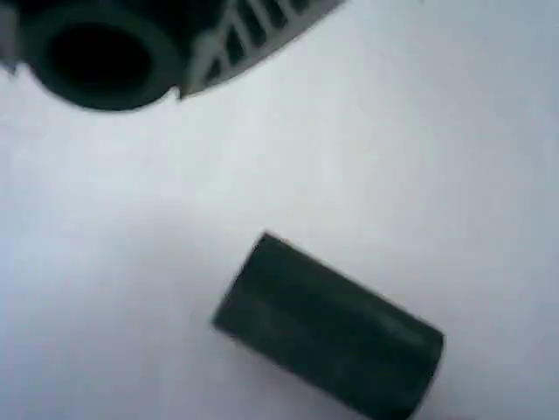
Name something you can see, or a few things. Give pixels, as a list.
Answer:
- loose sleeve (327,328)

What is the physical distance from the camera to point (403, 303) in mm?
199
